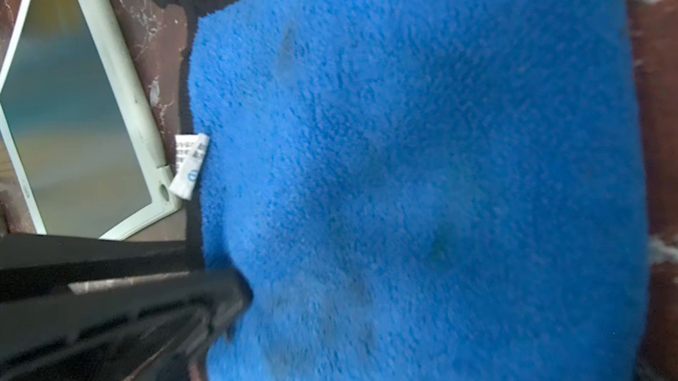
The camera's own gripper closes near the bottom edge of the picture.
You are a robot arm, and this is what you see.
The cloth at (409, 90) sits 59 mm from the gripper's fingertips.
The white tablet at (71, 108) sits 258 mm from the gripper's fingertips.
